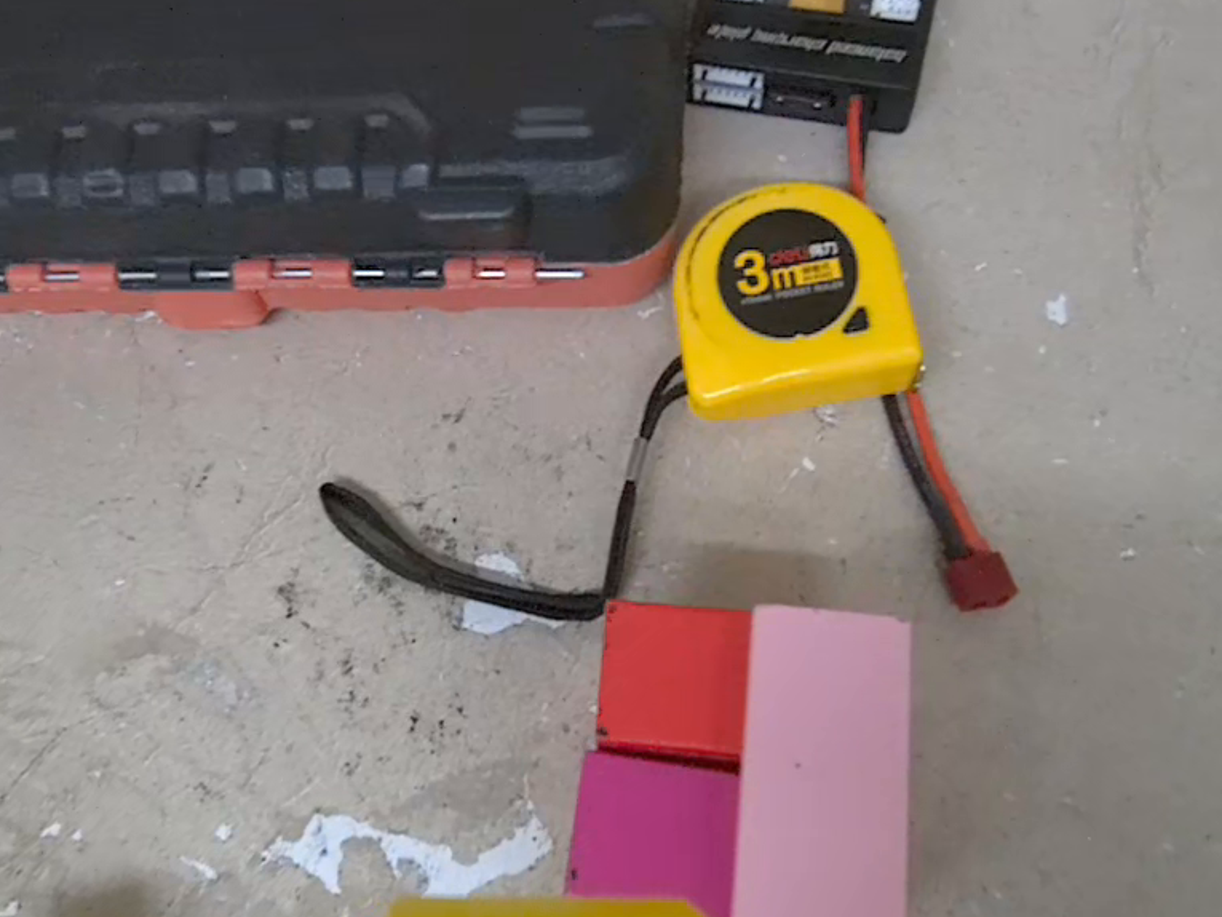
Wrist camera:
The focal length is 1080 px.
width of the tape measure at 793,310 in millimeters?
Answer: 56 millimeters
